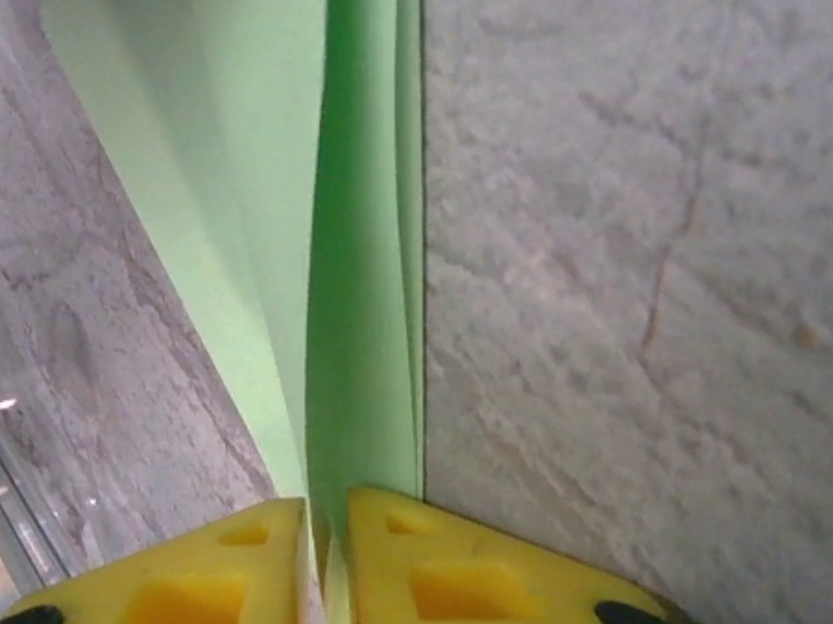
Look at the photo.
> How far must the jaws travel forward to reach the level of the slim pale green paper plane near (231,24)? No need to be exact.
2 centimetres
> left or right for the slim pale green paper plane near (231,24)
left
